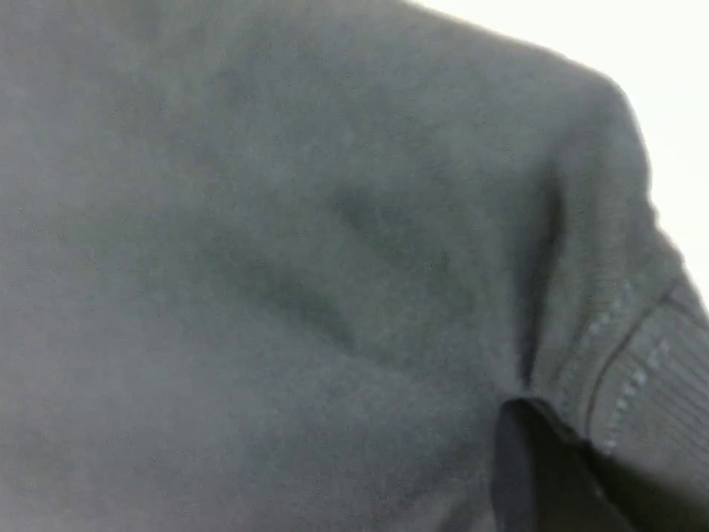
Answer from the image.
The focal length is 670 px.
the shirt @ 206,258 camera depth: 0.161m
the spot at pixel 355,227 depth: 0.151m
distance from camera to the spot at pixel 34,125: 0.156m
lens-to-spot at pixel 241,77 distance: 0.152m
